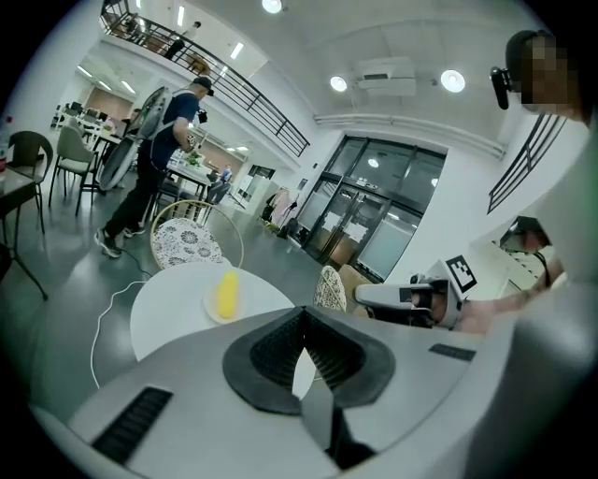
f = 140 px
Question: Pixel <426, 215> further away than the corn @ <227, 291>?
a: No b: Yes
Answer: b

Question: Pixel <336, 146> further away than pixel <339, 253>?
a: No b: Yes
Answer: b

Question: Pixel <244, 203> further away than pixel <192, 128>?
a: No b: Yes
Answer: b

